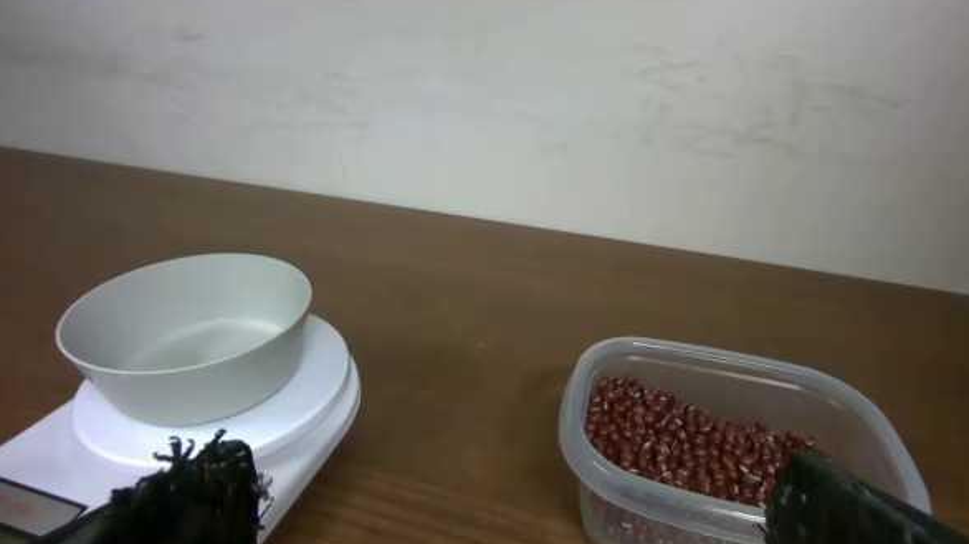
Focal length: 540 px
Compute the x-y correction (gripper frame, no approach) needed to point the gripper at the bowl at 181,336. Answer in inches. 8.5 in left, then 4.0 in down.
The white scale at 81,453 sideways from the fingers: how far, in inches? 9.0 in left.
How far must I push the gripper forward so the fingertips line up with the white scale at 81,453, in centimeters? 13.9 cm.
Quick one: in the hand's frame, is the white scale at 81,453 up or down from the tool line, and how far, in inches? 5.0 in down.
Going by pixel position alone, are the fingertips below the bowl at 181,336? Yes.
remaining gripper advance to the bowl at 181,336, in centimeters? 21.5 cm.
